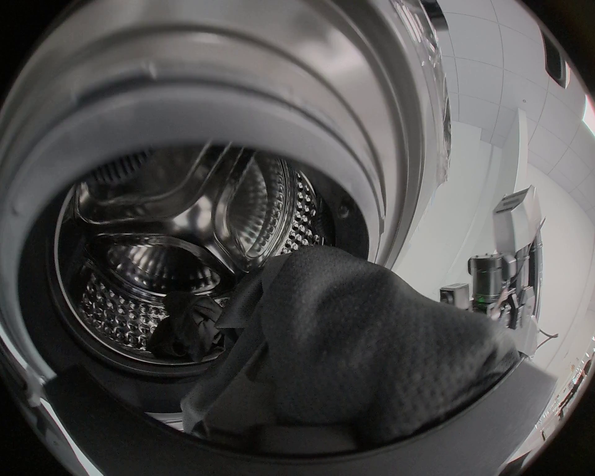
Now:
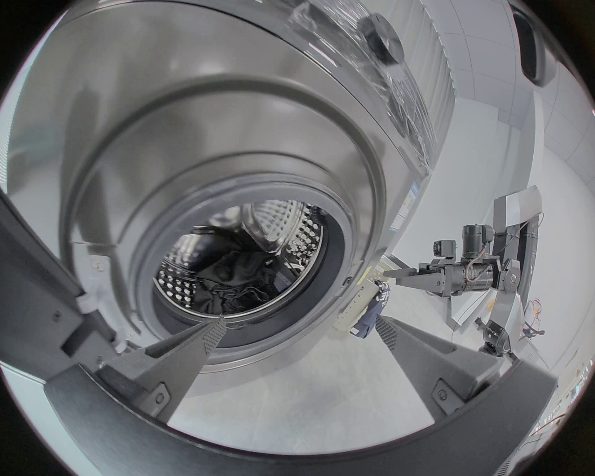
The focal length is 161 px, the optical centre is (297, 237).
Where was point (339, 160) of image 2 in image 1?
[383, 117]
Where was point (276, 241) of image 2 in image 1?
[256, 258]
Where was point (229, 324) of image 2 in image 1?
[190, 374]
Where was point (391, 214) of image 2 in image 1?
[413, 226]
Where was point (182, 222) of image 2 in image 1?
moved
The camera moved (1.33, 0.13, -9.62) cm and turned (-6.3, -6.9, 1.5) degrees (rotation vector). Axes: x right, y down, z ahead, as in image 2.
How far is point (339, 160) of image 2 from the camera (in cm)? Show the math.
In image 1: (383, 117)
Lens distortion: too large to triangulate
Depth ~ 15.5 cm
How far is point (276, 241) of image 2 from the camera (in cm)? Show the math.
In image 1: (256, 258)
Lens distortion: small
Corrected for the turn = (256, 258) rotated by (6.3, 6.9, -1.5) degrees = (277, 241)
Parallax in x = 277 - 276 = 1 px, too small to triangulate
Depth ~ 55.3 cm
